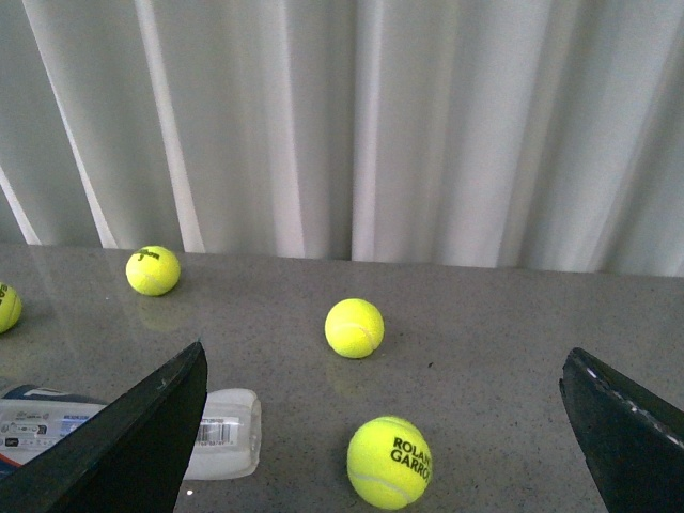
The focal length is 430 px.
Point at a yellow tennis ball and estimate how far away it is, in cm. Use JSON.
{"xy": [388, 454], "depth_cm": 31.8}
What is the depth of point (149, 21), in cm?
50.9
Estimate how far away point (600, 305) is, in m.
0.595
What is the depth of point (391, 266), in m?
0.682
